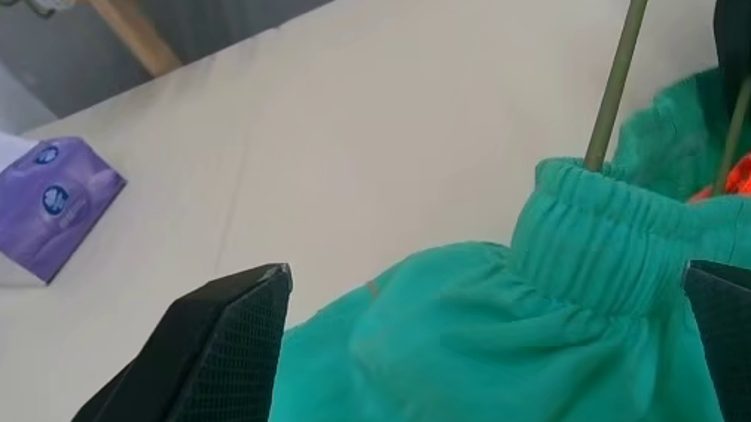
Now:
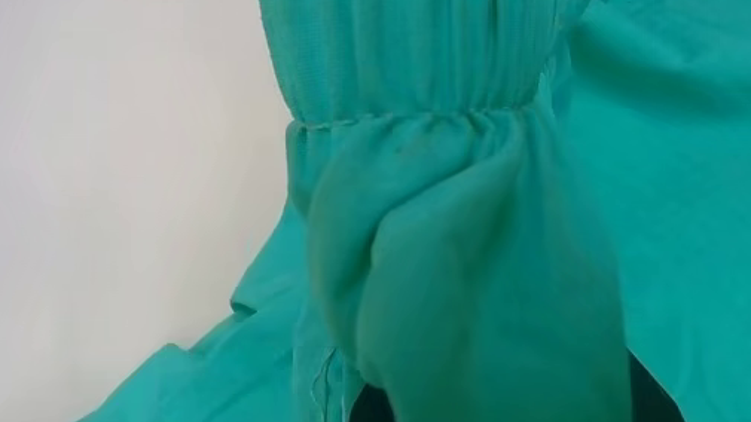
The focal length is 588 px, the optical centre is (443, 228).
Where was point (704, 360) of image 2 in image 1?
out of view
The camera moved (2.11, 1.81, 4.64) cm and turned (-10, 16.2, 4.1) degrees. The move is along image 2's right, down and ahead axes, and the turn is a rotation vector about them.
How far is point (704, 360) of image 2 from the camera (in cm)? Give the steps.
Match in image 1: out of view, so can't triangulate
Depth by eye ≈ 13.2 cm
